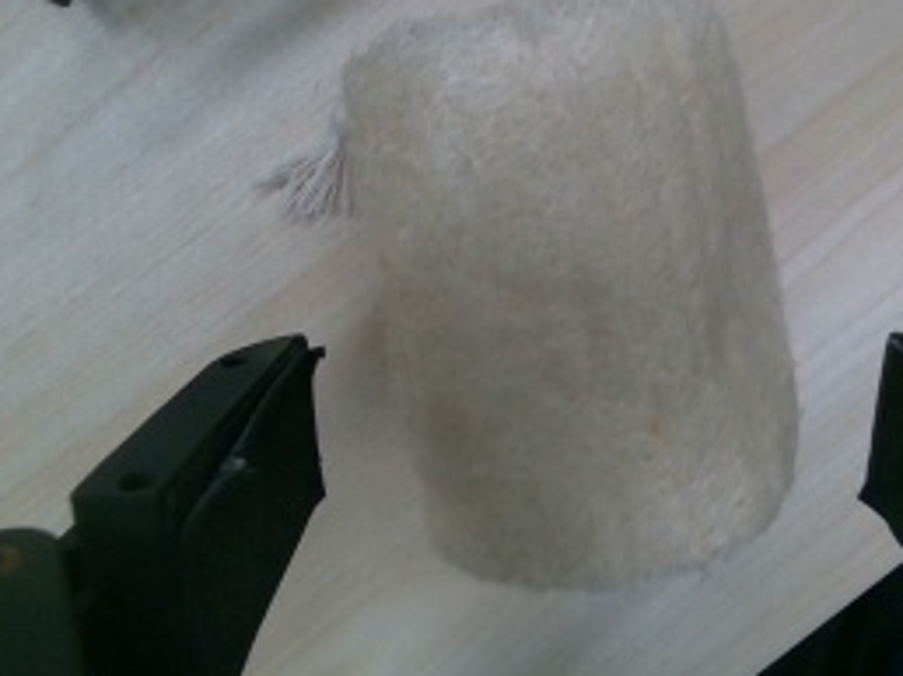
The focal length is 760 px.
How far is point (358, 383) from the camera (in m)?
0.156
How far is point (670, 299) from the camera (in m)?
0.098
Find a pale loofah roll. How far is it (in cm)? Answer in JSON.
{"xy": [554, 176], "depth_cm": 9.4}
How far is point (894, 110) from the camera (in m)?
0.162
